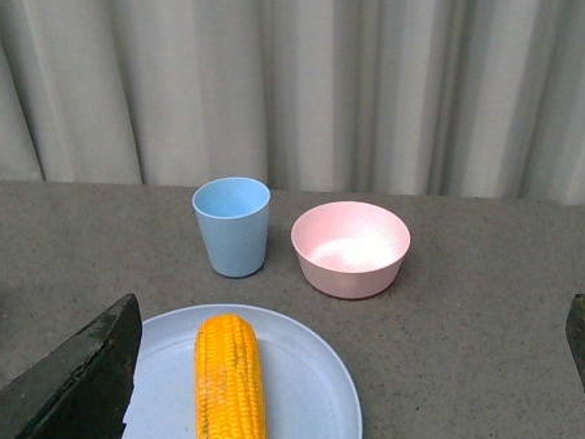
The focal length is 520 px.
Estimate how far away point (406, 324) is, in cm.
47.5
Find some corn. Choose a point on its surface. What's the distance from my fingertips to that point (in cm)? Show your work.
Where the fingertips would meet: pixel (341, 307), depth ≈ 10.0 cm
Corn: pixel (230, 404), depth ≈ 34.4 cm
Forward = object depth - fingertip depth = 34.4 - 10.0 = 24.4 cm
Right of the fingertips ≈ -5.5 cm
Down from the fingertips ≈ 11.9 cm
Straight-line distance = sqrt(forward^2 + right^2 + down^2) = sqrt(24.4^2 + (-5.5)^2 + 11.9^2) = 27.7 cm
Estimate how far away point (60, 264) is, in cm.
56.0
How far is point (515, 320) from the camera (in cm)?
47.8
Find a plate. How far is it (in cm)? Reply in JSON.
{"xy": [320, 406], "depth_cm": 38.9}
